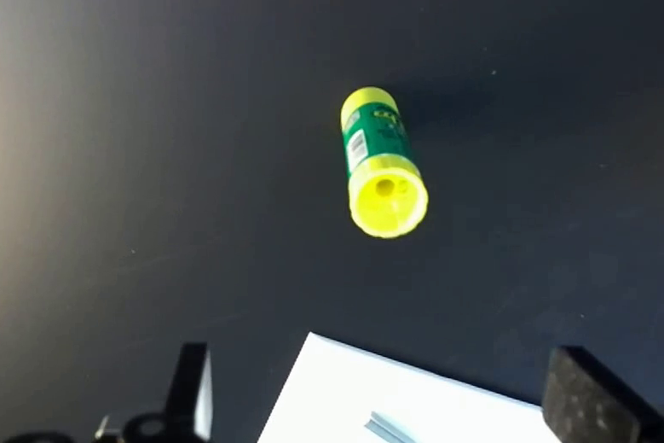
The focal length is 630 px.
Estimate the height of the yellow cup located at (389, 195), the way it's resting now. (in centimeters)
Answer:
11.6cm.
